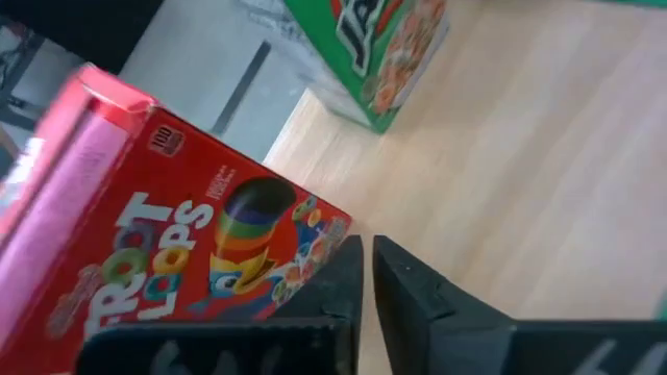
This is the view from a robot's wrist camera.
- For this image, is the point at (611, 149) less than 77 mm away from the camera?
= No
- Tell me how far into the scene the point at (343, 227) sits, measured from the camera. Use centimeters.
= 17.2
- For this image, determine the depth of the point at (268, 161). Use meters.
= 0.212
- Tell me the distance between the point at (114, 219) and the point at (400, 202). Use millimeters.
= 124
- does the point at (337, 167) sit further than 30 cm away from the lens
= No
